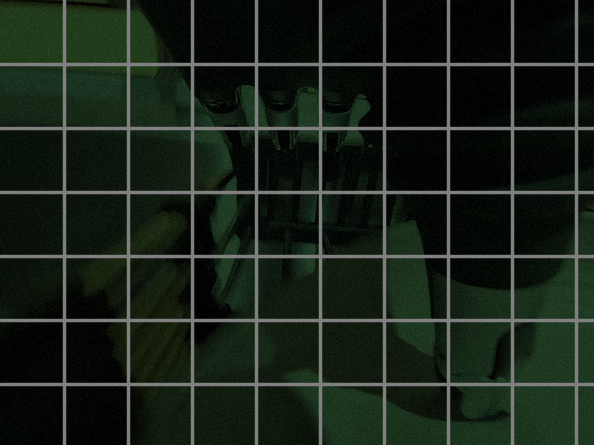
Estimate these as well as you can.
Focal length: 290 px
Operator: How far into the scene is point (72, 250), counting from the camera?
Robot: 0.153 m
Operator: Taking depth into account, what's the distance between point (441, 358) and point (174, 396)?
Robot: 0.098 m
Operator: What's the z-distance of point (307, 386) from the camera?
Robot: 0.121 m
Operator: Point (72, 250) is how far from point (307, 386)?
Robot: 0.138 m
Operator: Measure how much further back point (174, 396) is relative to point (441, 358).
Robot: 0.035 m
